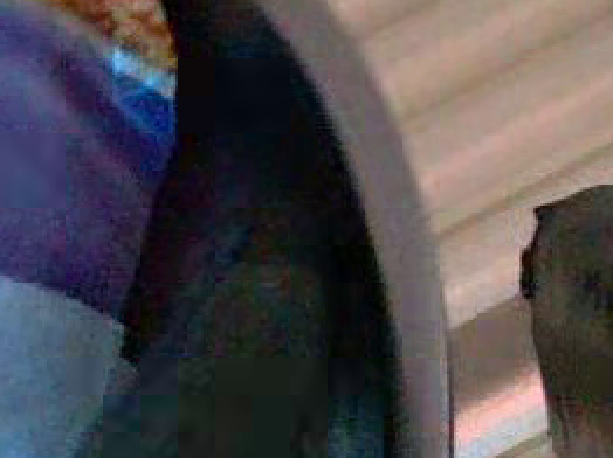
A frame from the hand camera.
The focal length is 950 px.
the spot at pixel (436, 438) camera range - 84 millimetres
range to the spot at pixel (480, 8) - 280 millimetres
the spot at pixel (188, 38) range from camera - 122 millimetres
